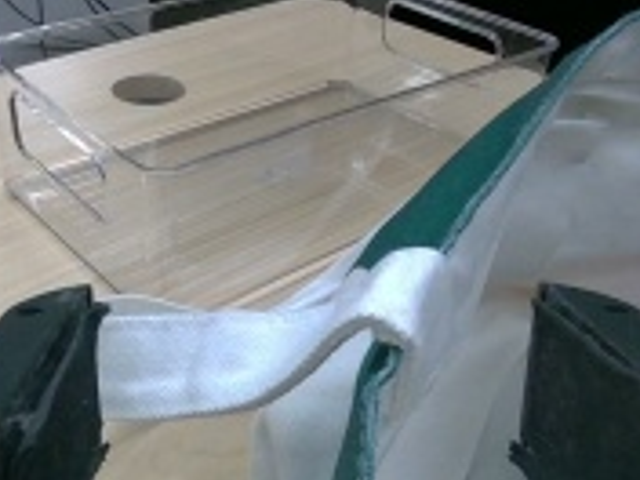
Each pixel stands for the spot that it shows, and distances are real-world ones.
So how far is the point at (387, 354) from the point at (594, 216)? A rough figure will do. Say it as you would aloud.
one hundred eighty-five millimetres
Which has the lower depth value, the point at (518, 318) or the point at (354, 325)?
the point at (354, 325)
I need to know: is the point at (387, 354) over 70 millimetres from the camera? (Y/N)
Y
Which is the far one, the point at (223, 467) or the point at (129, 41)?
the point at (129, 41)
